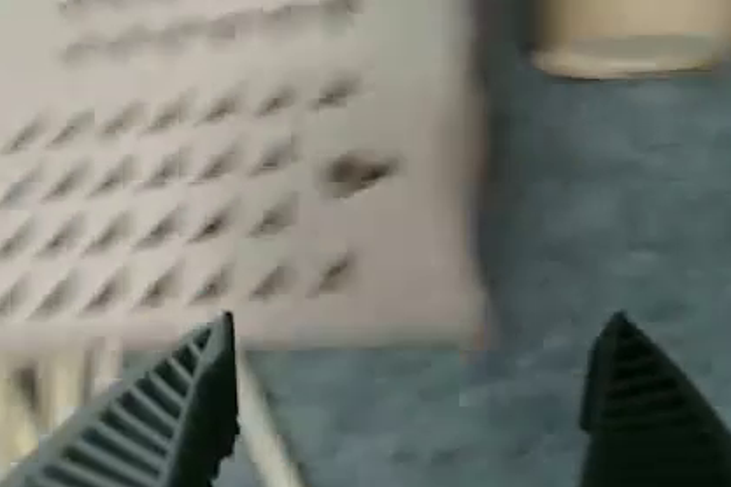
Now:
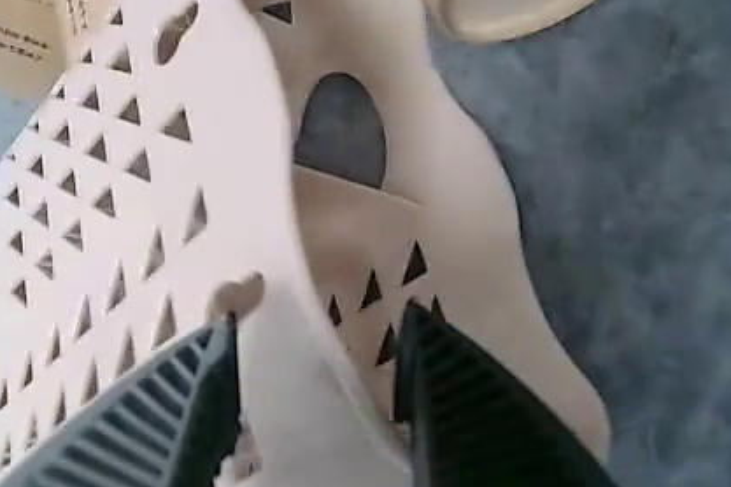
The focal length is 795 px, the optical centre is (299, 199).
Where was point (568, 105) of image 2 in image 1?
[553, 107]
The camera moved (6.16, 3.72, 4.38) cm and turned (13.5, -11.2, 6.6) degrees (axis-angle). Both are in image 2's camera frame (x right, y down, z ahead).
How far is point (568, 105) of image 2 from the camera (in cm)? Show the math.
In image 1: (553, 107)
Lens distortion: small
With the camera's turn undone = (553, 107) rotated by (-13.5, 11.2, -6.6) degrees = (734, 255)
Shift in x = 734 − 568 = 166 px
Pixels from centre = 734 − 299 = 435 px
Depth = (focal length × move right − pixels from centre × move ahead) / shift = (795 × 6.16 − 435 × 4.38) / 166 = (4897.2 − 1905.3) / 166 = 2991.9 / 166 = 18.0 cm
